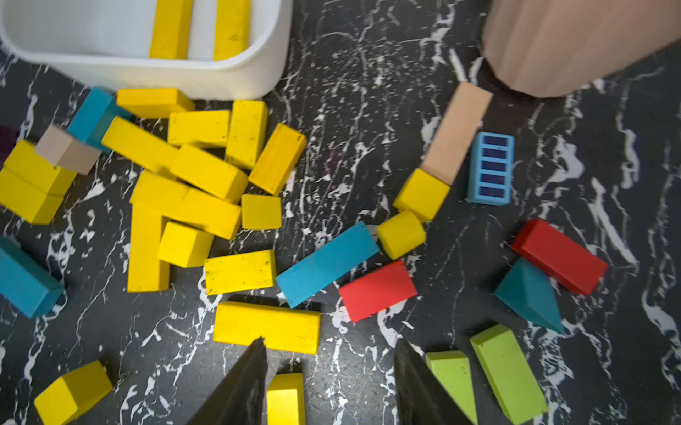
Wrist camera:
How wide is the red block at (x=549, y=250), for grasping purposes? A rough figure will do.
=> 3 centimeters
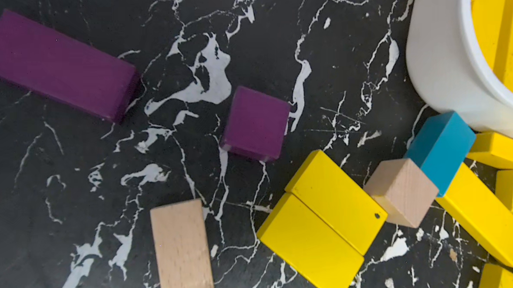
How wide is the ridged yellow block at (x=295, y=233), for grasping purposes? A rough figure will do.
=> 3 centimeters
